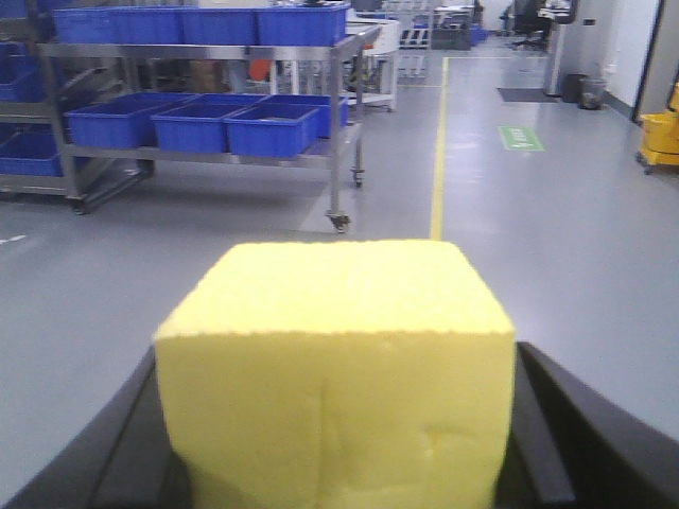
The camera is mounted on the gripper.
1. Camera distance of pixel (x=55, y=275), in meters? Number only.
2.22
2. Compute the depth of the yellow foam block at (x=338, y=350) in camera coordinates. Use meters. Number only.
0.08
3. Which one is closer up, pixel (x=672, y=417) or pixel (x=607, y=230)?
pixel (x=672, y=417)
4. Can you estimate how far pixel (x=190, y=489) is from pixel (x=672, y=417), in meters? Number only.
1.71
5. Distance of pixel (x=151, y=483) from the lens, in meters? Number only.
0.07
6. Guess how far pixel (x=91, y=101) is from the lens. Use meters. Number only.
2.97
